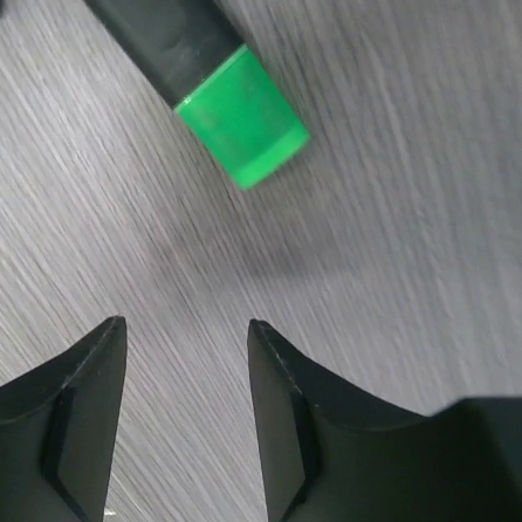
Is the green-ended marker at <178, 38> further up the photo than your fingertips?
Yes.
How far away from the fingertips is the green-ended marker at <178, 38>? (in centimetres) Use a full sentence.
The Euclidean distance from the gripper fingertips to the green-ended marker at <178, 38> is 8.5 centimetres.
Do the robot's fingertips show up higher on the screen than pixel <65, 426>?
Yes.
